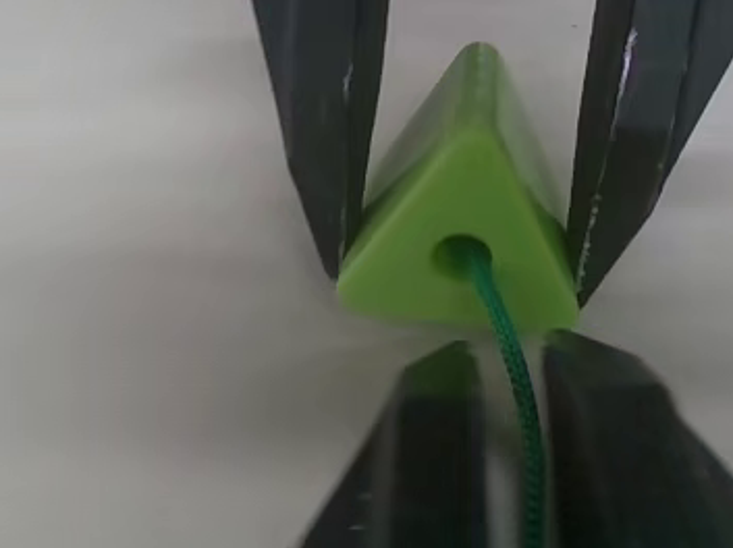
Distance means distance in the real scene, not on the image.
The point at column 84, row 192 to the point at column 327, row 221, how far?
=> ~4.8 centimetres
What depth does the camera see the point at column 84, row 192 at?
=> ~13.4 centimetres
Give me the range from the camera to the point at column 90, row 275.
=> ~12.0 centimetres
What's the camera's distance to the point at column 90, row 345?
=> ~11.1 centimetres
